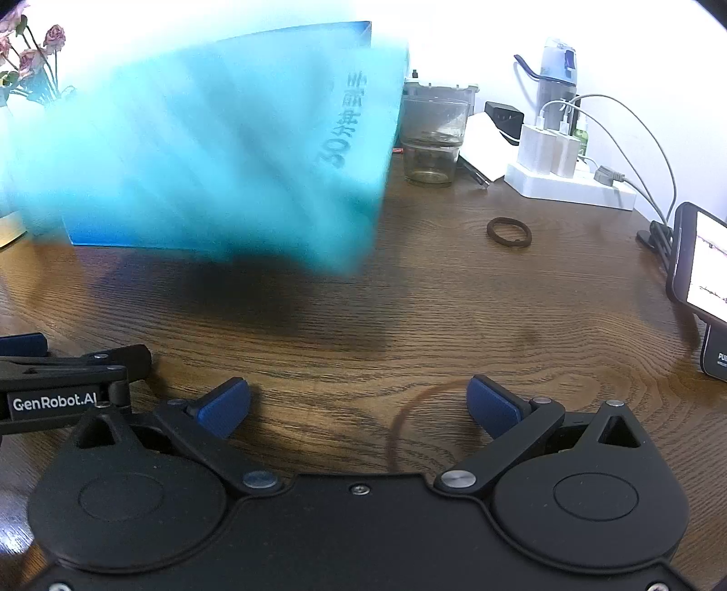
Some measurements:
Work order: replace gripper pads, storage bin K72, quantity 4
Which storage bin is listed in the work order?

K72

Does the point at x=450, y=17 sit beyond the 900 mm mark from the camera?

nope

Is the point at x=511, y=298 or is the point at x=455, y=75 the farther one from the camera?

point at x=455, y=75

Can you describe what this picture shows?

A black gripper with blue-tipped fingers is over a dark wood-grain table, with a blurry light blue item with Chinese text at the upper left and a clear container, a white power strip, a dark ring-shaped band and a phone-like screen farther back.

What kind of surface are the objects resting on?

A dark brown wood-grain tabletop

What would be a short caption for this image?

Robot gripper at a cluttered table

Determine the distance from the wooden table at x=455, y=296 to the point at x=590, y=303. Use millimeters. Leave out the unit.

110

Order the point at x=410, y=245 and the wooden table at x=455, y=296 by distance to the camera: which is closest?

wooden table at x=455, y=296

